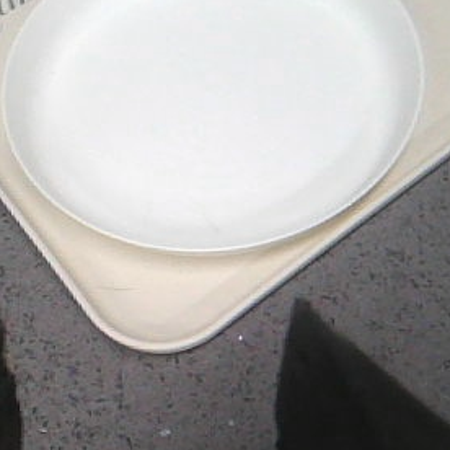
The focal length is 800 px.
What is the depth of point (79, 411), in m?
0.30
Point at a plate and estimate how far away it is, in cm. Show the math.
Position in the image: (212, 88)
Endpoints: (4, 88), (421, 88)
Span in pixels = 421 - 4 = 417 px
Physical span ~ 18.1 cm
Depth = focal length * physical span / span in pixels = 800 * 18.1 / 417 = 34.7 cm
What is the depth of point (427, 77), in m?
0.35
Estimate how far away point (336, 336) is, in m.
0.11
